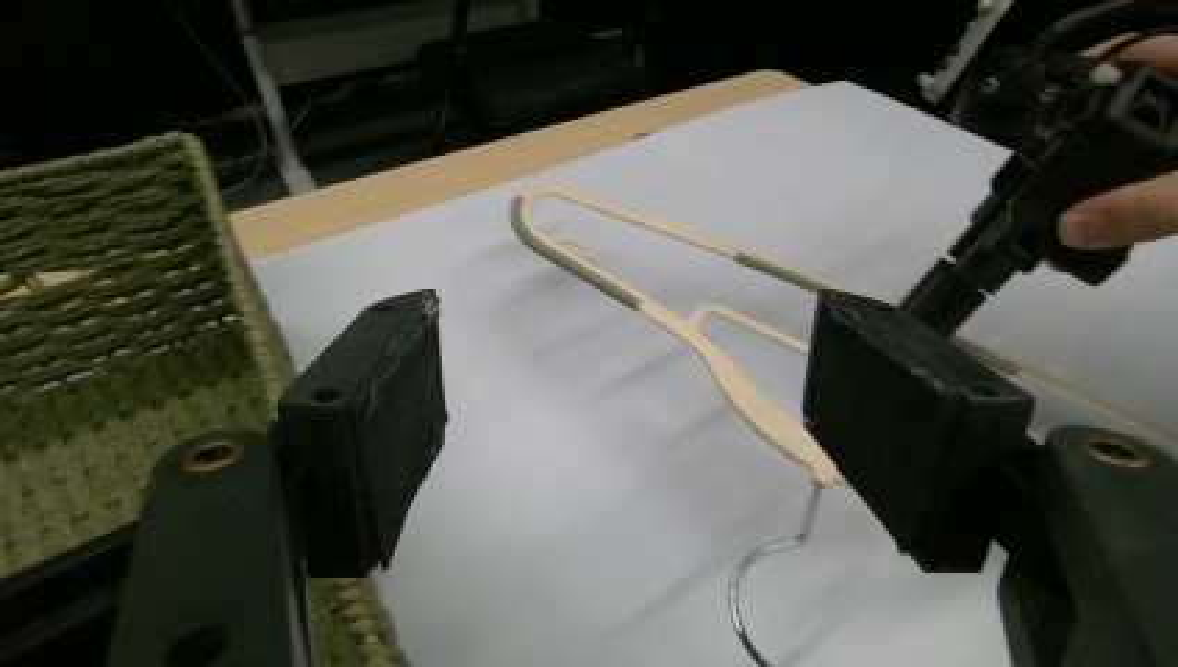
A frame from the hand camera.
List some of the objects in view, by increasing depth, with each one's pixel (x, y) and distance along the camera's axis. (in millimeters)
1. green woven basket: [134, 323]; 315 mm
2. black office chair: [529, 73]; 1187 mm

